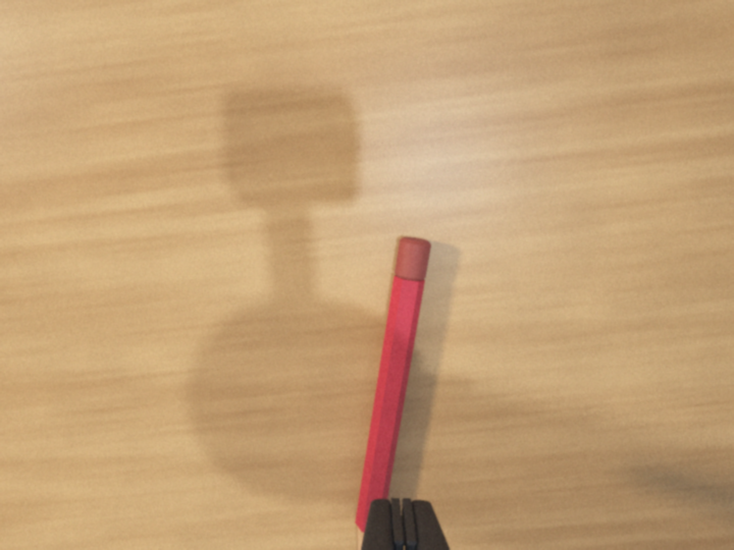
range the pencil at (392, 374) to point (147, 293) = 88 mm
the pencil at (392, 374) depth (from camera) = 169 mm
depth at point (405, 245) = 160 mm
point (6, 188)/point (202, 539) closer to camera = point (6, 188)
